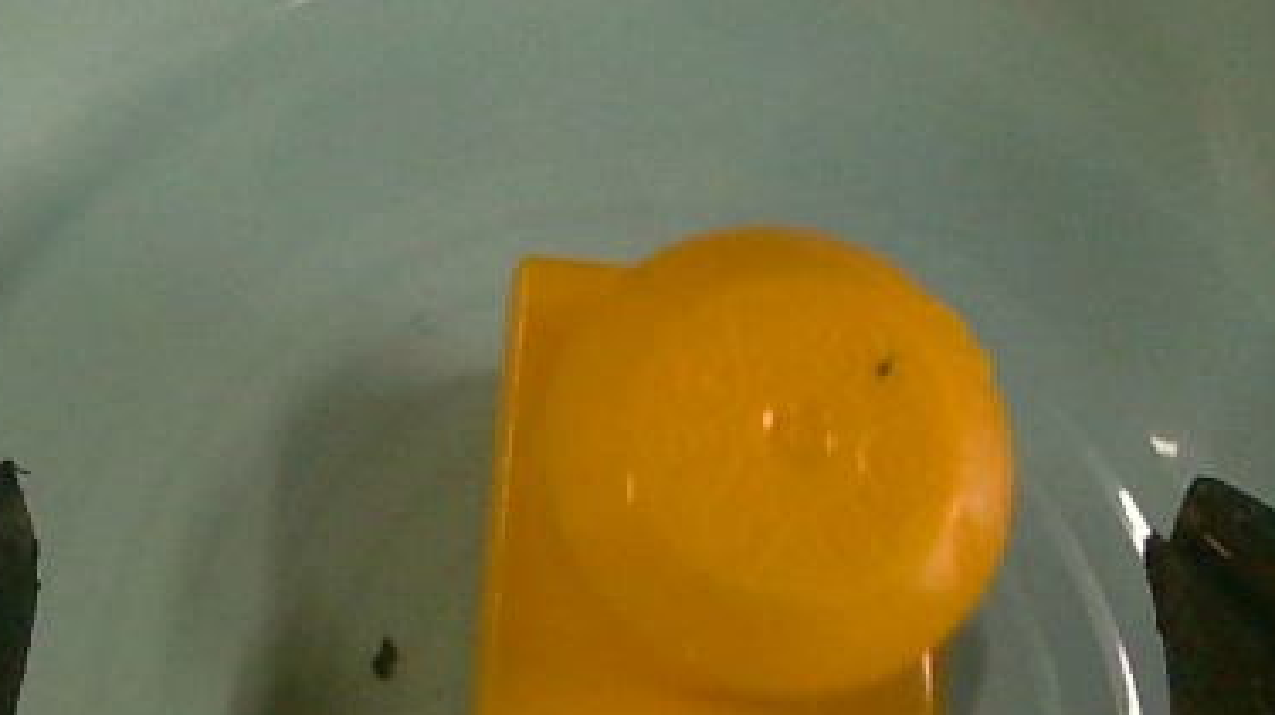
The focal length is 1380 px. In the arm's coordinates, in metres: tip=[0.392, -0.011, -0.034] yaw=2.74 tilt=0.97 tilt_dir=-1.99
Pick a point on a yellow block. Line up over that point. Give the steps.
Yellow block: at (727, 659)
Spot straight below the gripper: (585, 552)
Gap right in the picture ≈ 0.006 m
Gap up in the picture ≈ -0.011 m
Picture right, in the arm's axes = (cos(yaw), sin(yaw)) = (cos(2.74), sin(2.74)) = (-0.920, 0.391)
Picture up, in the arm's axes = (-sin(yaw), cos(yaw)) = (-0.391, -0.920)
Move = gap right × picture right + gap up × picture up = 0.006 × (-0.920, 0.391) + (-0.011) × (-0.391, -0.920) = (-0.001, 0.012) m
New position = tip + move = (0.392, -0.011) + (-0.001, 0.012) = (0.391, 0.001) m
Distance to move = √((-0.001)² + 0.012²) = 0.012 m
Lined up to begin with (within 0.02 m)? 0.012 < 0.02, so yes
